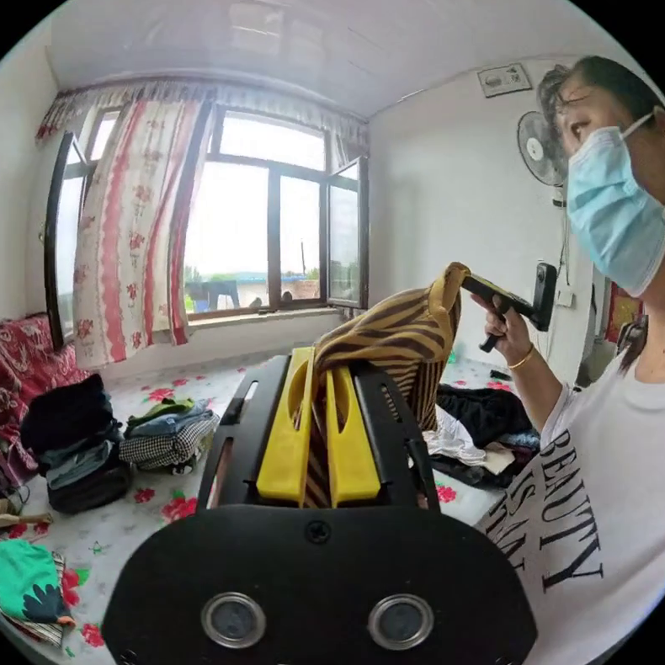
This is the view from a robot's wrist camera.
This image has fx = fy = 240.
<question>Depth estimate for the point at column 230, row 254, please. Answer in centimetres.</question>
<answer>around 202.7 centimetres</answer>
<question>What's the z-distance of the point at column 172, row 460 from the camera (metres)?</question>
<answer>around 0.667 metres</answer>
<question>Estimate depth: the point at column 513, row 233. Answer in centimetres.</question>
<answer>around 133.7 centimetres</answer>
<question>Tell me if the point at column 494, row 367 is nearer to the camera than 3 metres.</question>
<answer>yes</answer>
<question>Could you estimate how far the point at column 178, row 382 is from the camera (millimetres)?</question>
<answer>around 1495 millimetres</answer>
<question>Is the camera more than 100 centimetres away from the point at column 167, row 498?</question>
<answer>no</answer>
